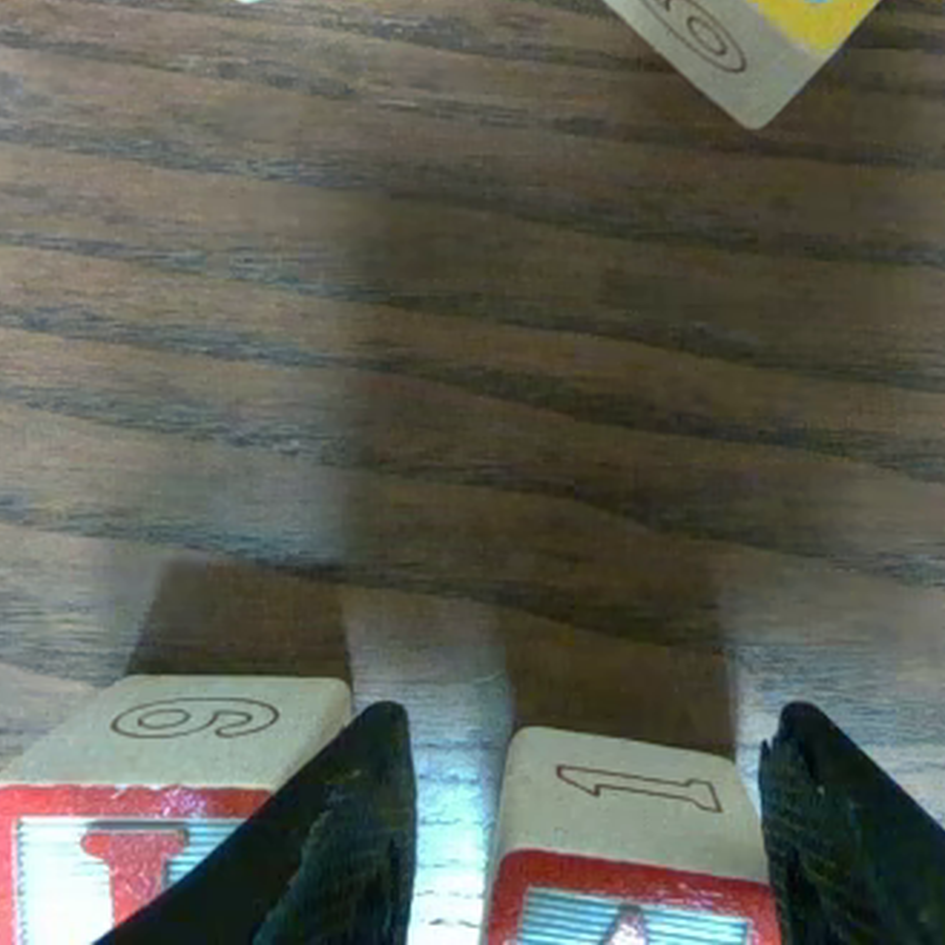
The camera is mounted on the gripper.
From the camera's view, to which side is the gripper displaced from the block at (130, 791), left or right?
right
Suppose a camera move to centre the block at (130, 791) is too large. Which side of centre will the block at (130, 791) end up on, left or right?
right
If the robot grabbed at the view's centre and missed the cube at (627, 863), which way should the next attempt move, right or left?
right
